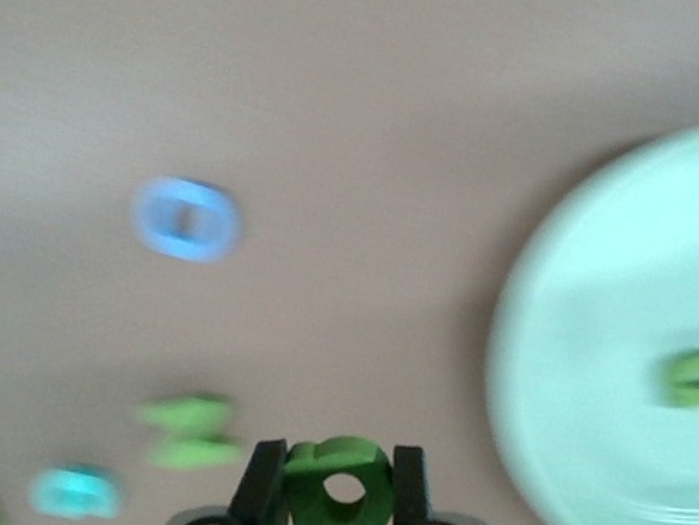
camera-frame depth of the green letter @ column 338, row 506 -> Roughly 15.2 cm.
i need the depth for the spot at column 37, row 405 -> 30.8 cm or so.
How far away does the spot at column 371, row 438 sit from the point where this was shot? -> About 30.6 cm.
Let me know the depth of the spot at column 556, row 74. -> 27.4 cm.
